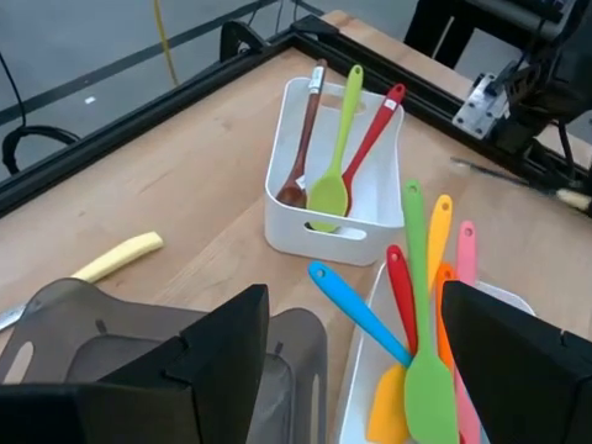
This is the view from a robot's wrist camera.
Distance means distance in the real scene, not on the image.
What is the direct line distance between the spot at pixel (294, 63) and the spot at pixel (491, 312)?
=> 598 millimeters
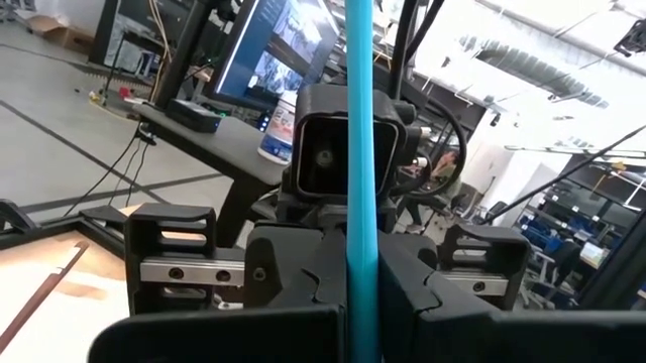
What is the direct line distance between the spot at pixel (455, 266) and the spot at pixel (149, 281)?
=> 149 millimeters
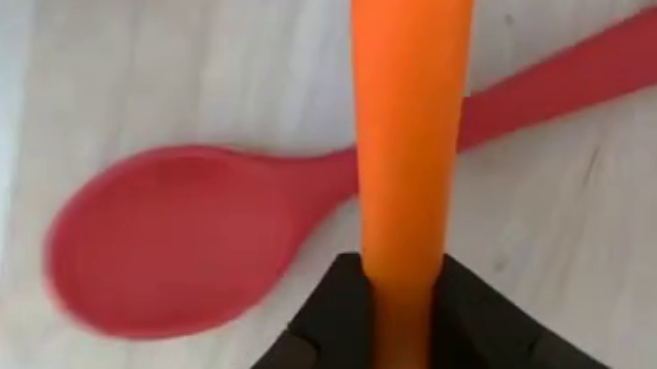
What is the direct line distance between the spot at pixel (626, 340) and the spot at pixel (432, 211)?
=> 88 millimeters
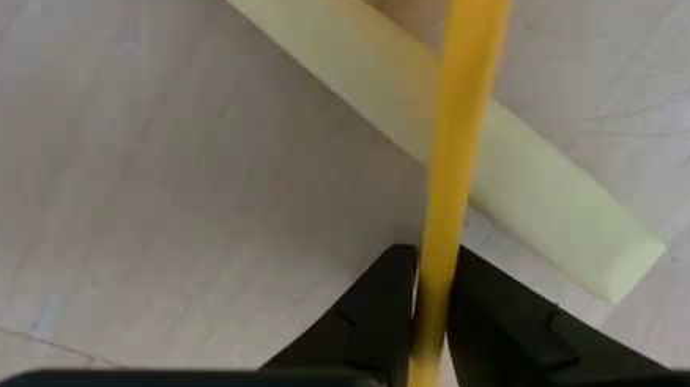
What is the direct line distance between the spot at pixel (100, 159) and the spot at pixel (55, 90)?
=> 13 millimeters
